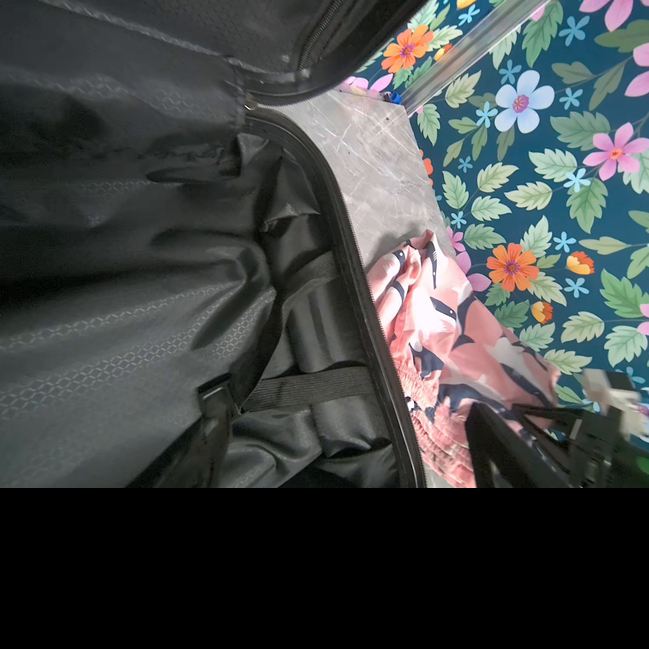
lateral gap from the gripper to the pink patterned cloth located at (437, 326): 117 mm to the right
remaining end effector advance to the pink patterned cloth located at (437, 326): 249 mm
